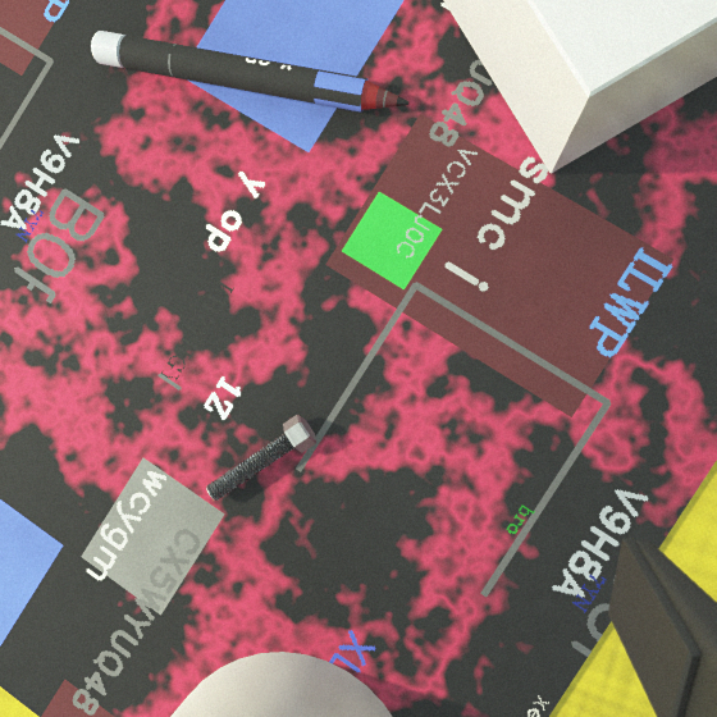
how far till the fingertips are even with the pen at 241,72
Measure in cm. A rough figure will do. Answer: Around 15 cm
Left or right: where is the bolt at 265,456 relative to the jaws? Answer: Left
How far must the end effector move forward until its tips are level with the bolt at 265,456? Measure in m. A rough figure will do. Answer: Around 0.10 m
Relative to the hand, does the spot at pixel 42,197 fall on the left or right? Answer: Left
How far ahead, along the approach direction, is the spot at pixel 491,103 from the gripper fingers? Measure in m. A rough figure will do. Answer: Around 0.15 m
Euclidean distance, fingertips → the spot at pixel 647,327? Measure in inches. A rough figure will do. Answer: Around 6 in
